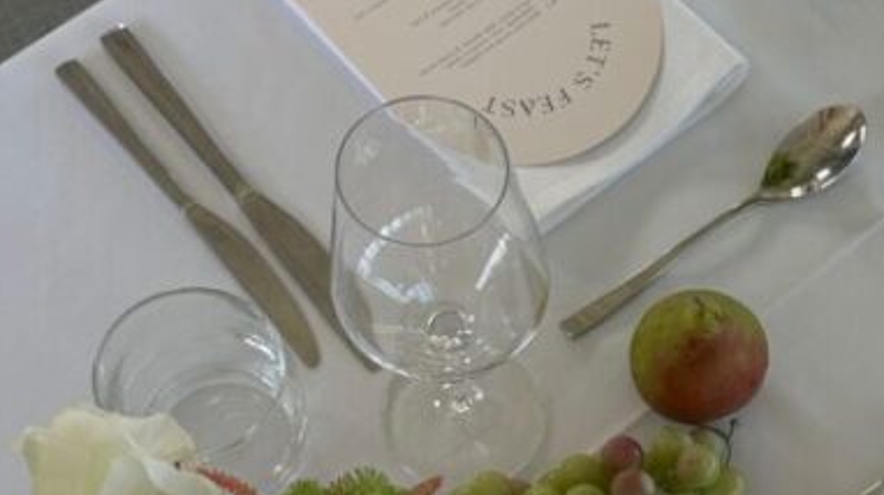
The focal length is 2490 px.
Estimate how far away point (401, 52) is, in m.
1.09
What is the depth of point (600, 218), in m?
1.07
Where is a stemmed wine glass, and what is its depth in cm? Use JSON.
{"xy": [443, 283], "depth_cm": 93.9}
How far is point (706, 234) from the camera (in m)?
1.06
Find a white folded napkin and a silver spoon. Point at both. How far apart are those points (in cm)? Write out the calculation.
White folded napkin: pixel (679, 61), depth ≈ 108.9 cm
Silver spoon: pixel (776, 186), depth ≈ 106.8 cm
Gap in the image plane ≈ 7.1 cm
Depth gap = 108.9 - 106.8 = 2.1 cm
Distance = √(gap in the image plane² + depth gap²) = √(7.1² + 2.1²) = 7.4 cm
